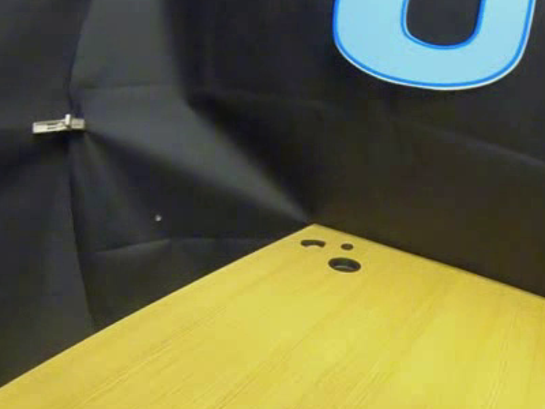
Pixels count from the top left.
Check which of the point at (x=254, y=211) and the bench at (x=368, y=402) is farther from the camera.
point at (x=254, y=211)
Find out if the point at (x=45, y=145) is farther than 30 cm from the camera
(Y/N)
Y
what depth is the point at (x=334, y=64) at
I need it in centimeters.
66.6
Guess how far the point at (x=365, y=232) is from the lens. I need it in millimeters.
764
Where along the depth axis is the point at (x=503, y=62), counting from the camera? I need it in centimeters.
52.2
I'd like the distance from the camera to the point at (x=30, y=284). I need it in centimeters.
70.9
